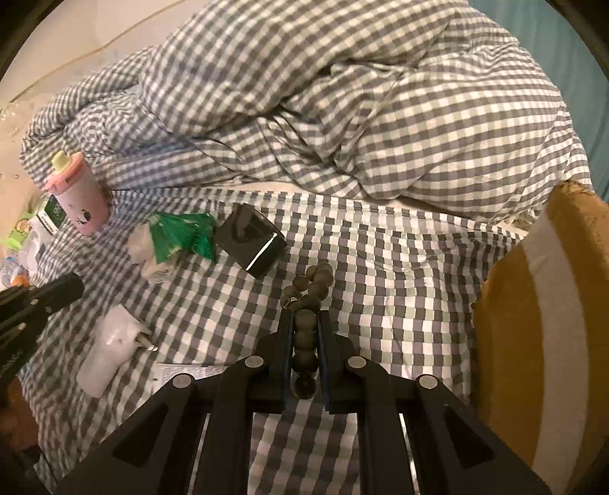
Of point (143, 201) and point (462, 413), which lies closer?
point (462, 413)

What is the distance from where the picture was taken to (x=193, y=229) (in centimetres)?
21.5

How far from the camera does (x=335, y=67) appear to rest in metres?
0.181

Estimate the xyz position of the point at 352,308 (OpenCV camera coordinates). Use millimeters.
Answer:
(41, 45, 192)

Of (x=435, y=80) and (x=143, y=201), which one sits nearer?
(x=435, y=80)

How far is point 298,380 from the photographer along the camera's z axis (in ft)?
0.351

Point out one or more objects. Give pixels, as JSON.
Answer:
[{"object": "box wall", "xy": [533, 305]}, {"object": "dark bead bracelet", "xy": [313, 291]}]

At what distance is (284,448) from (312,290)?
0.117 m

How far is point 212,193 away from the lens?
299 millimetres

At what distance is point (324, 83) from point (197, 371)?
29.1cm

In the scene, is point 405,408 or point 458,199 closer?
point 405,408

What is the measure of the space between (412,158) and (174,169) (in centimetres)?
32.1

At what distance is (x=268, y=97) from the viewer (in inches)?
8.90

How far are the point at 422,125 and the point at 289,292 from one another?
0.199 meters

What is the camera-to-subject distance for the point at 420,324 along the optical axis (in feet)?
0.571

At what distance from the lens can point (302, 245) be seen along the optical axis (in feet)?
0.783

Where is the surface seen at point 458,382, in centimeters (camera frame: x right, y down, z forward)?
(12.2, 10.0, 13.6)

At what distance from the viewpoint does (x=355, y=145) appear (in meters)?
0.231
